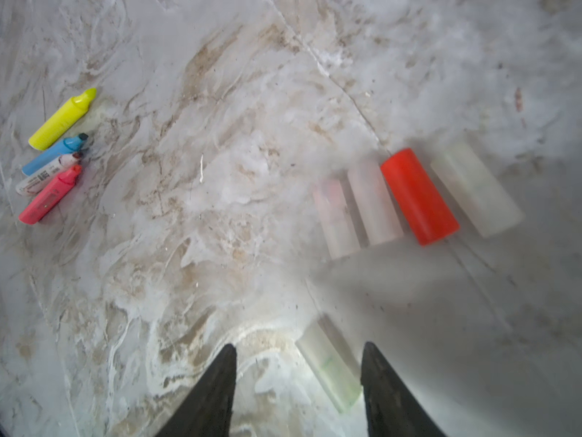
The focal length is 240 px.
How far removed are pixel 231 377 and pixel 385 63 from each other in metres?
0.15

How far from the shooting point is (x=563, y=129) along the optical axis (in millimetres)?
90

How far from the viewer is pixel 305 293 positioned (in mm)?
136

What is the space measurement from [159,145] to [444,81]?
198 mm

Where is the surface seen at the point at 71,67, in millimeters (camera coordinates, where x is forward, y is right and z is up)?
(276, -240, 155)

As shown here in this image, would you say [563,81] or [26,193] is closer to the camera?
[563,81]

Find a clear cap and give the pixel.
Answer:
(328, 365)

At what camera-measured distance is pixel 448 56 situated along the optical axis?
0.11 meters

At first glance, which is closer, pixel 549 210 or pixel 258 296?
pixel 549 210

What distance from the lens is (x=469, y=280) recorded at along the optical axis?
0.333 ft

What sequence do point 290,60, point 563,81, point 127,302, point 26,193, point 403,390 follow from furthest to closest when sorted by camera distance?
1. point 26,193
2. point 127,302
3. point 290,60
4. point 563,81
5. point 403,390

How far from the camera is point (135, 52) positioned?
22.2 cm

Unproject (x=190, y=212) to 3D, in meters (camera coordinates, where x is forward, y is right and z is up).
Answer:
(0.181, -0.073, 0.004)

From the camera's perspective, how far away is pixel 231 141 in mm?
166

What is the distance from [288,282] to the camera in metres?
0.14

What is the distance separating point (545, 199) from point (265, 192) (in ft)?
0.42

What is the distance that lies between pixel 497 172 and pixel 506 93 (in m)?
0.03

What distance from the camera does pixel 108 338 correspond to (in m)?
0.22
